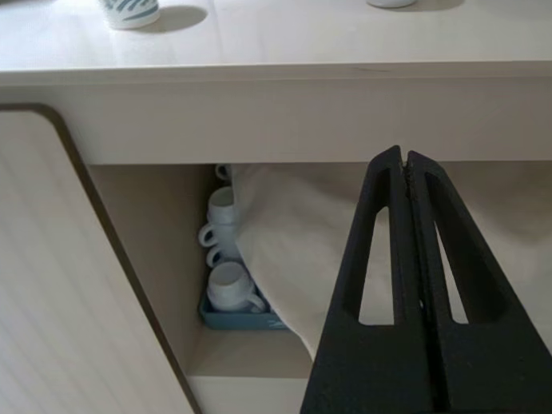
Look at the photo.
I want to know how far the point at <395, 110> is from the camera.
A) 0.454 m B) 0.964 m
A) 0.454 m
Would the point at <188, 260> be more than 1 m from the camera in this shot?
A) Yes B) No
B) No
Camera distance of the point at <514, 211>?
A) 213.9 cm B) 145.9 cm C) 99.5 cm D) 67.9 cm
D) 67.9 cm
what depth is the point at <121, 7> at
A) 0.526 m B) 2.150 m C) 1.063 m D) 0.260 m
A) 0.526 m
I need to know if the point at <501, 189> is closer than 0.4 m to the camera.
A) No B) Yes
A) No
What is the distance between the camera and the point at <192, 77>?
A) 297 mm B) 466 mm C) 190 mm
B) 466 mm
